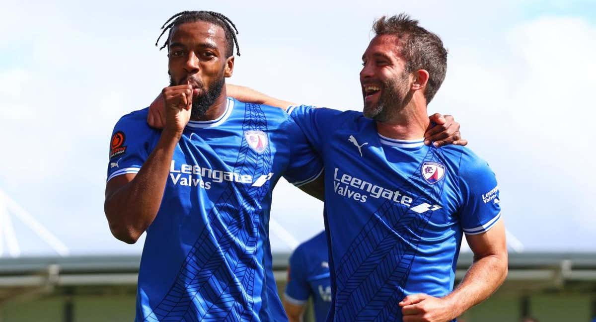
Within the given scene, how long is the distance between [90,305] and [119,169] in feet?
79.6

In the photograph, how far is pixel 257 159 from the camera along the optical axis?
380 inches

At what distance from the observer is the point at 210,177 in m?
9.37

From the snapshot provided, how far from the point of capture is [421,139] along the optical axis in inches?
396

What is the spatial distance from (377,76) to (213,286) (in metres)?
1.47

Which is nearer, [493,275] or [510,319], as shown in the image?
[493,275]

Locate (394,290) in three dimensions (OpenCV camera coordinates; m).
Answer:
(0.48, 0.65, 9.59)

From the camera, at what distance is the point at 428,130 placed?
398 inches

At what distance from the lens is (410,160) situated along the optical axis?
389 inches

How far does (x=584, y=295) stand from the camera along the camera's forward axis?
33.2 meters

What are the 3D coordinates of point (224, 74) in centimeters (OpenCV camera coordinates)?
(-37, -44, 968)

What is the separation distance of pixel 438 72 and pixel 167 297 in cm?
215

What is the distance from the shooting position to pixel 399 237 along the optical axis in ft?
31.6

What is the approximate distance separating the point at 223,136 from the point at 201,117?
0.53ft

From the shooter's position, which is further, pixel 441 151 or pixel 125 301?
pixel 125 301

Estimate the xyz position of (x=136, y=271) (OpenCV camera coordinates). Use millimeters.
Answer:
(-2389, 1626, 28484)

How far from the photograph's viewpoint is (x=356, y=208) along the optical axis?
9.75m

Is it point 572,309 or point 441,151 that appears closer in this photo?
point 441,151

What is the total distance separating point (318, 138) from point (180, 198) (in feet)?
4.20

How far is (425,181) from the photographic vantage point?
9.77 metres

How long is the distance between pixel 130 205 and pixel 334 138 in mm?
1690
